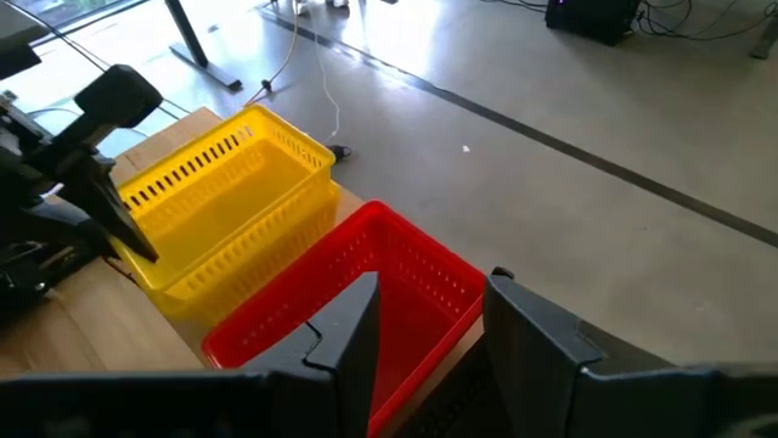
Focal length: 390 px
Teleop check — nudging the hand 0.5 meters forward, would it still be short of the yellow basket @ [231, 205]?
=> no
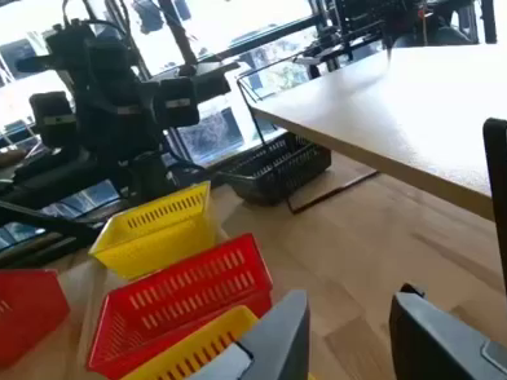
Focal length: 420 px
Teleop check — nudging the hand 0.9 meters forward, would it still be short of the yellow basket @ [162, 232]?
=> no
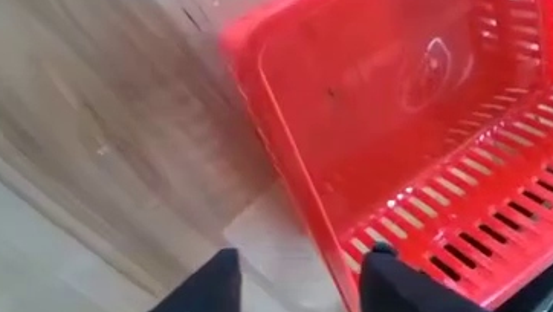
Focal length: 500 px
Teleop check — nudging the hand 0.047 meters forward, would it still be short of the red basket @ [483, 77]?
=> yes
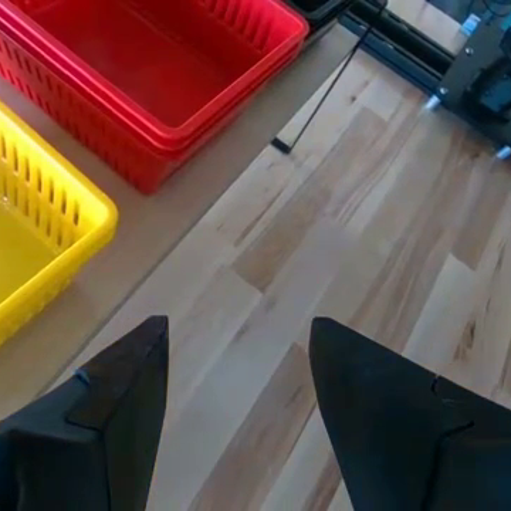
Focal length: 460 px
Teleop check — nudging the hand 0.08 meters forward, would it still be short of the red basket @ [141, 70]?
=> yes
